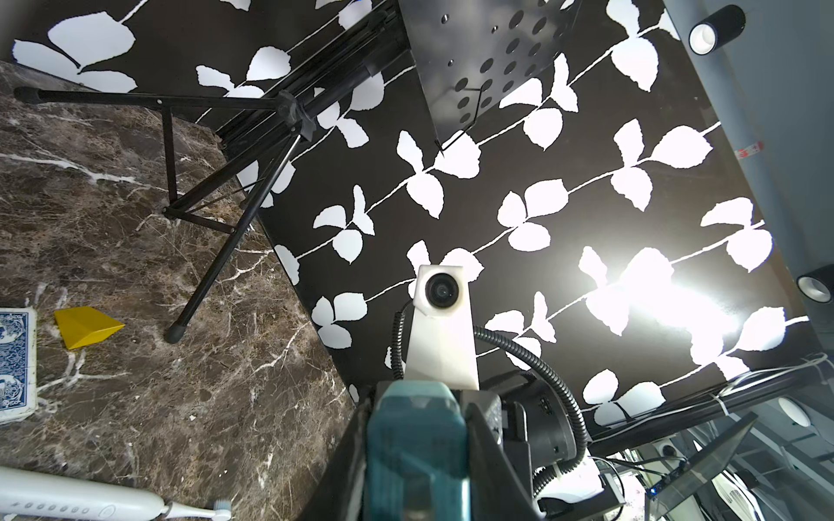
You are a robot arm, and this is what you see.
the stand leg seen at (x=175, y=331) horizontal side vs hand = Left.
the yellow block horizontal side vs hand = Left.
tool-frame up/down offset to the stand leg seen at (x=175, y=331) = 17.2 centimetres down.
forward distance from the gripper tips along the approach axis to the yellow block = 17.0 centimetres.
